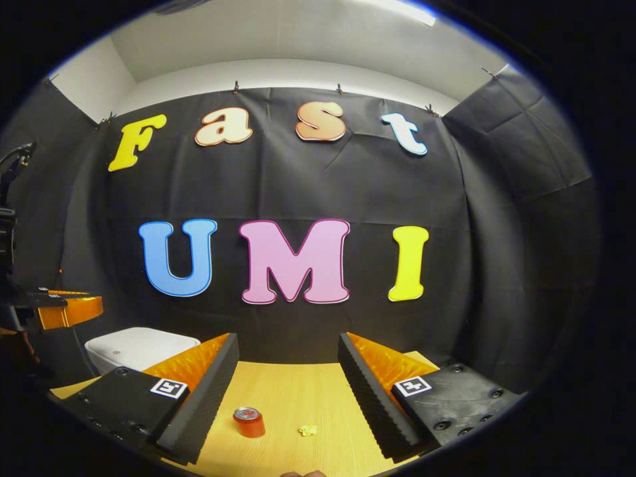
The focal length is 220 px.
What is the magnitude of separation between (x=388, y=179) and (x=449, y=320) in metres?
0.733

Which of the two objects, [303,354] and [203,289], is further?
[303,354]

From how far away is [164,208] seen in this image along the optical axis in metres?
0.598

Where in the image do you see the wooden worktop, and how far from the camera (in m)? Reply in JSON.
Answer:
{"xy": [304, 391], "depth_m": 0.512}

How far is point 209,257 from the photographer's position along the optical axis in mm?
620

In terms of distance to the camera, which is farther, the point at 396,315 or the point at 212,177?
the point at 396,315

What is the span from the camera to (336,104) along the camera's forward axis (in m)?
0.761

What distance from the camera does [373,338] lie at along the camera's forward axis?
703mm

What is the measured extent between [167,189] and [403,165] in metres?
0.907

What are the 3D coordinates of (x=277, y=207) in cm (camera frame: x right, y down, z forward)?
(-12.7, -11.3, 66.2)

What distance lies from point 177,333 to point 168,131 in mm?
950

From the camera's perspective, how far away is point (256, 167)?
26.11 inches

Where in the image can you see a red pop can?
[249, 421]

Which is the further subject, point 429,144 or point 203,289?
point 429,144

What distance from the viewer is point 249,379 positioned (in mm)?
545

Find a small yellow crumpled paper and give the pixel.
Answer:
(307, 430)

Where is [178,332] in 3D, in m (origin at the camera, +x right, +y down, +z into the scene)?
(-0.521, 0.418, 0.607)

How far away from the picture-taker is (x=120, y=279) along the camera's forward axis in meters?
0.529

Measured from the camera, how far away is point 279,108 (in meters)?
0.711

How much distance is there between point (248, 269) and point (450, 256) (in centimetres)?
79.2
